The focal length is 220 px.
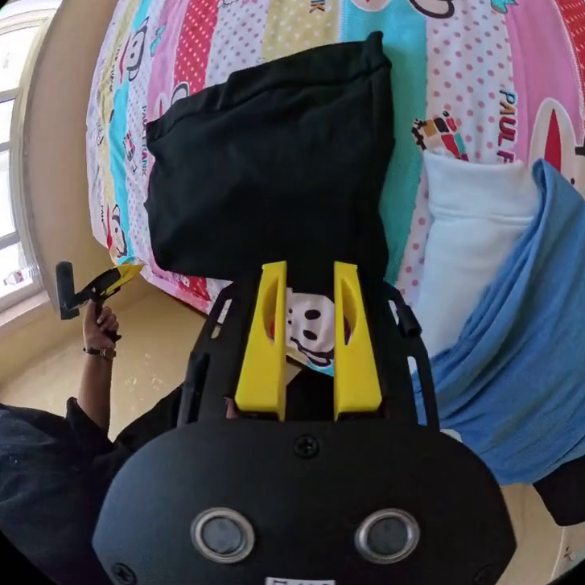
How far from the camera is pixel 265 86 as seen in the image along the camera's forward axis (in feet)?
0.633

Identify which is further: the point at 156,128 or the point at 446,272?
the point at 156,128

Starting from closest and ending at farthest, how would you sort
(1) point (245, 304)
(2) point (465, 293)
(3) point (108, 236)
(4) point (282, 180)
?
(1) point (245, 304) < (2) point (465, 293) < (4) point (282, 180) < (3) point (108, 236)

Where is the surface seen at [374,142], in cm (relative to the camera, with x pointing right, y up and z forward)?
(8.0, 14.7, 17.9)

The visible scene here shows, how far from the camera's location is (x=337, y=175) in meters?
0.206

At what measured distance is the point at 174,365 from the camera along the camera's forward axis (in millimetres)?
1119

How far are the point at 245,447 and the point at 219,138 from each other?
0.325 m

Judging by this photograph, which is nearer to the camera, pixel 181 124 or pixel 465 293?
pixel 465 293

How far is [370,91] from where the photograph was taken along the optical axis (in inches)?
6.22

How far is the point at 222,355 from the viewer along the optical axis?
3.00 inches

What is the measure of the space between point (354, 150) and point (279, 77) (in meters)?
0.132

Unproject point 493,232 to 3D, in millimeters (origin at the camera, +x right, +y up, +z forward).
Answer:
(151, 42, 121)

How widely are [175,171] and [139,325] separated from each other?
141.3 cm

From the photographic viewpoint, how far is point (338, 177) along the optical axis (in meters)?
0.207

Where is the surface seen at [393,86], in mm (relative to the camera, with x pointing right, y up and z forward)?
(103, 212, 153)

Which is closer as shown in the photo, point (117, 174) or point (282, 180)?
point (282, 180)

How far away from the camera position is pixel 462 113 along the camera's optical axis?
13.4 centimetres

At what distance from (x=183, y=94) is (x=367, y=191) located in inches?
14.47

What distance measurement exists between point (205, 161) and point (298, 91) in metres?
0.161

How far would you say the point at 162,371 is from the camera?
1084 mm

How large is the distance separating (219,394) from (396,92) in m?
0.284

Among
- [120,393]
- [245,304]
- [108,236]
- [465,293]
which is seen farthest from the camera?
[120,393]

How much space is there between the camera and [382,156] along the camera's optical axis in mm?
187
